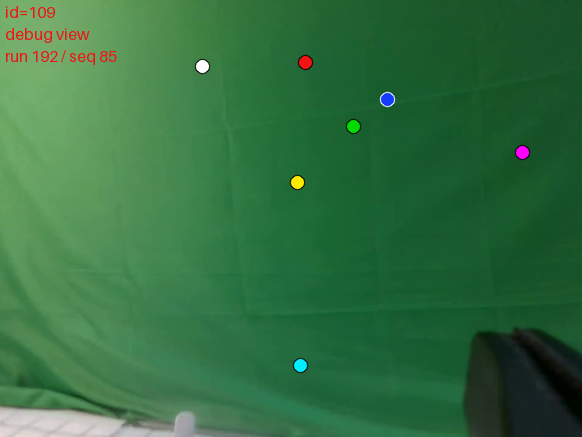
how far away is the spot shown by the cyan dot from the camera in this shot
Its depth is about 0.73m.

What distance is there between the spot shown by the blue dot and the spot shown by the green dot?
That's roughly 0.05m.

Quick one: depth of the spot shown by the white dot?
0.78m.

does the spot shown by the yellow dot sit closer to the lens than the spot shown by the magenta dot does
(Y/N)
N.

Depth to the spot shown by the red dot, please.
Close to 0.72m.

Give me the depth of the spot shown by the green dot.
Around 0.70m.

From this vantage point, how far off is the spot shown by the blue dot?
Roughly 0.68m from the viewpoint.

